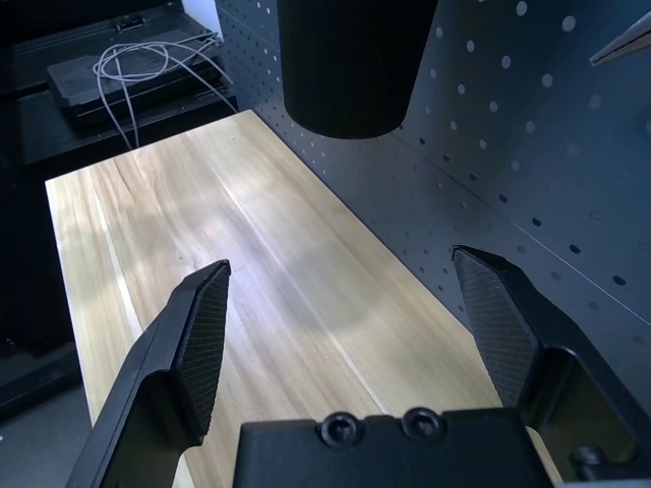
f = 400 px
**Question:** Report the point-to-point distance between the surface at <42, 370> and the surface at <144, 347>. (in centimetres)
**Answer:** 89.8

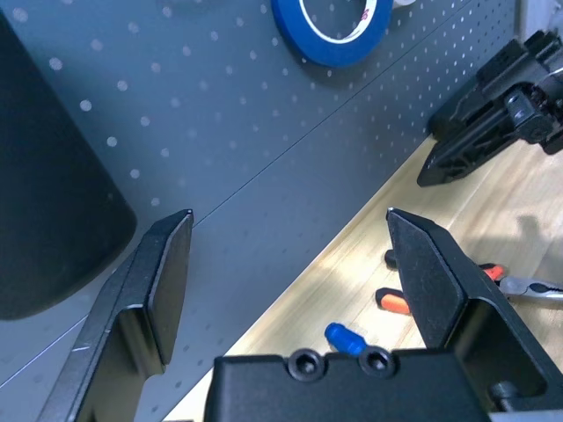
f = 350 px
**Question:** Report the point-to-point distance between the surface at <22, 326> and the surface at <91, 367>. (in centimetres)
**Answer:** 22.2

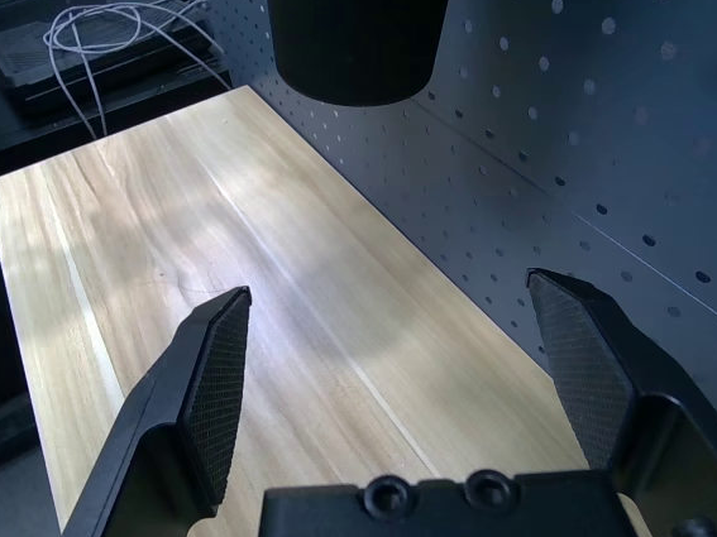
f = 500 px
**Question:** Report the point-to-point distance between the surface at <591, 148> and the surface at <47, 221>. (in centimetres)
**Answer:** 42.2

